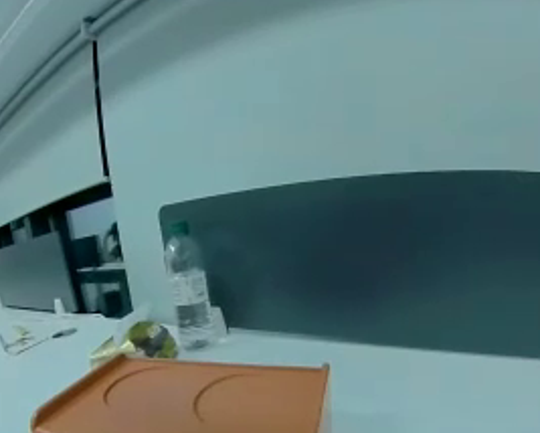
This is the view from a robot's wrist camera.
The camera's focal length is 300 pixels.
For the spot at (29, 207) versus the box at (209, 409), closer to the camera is the box at (209, 409).
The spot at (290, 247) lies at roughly 0.478 metres from the camera.
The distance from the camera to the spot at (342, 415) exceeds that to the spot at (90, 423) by 0.089 metres.
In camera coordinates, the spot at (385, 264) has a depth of 0.420 metres.
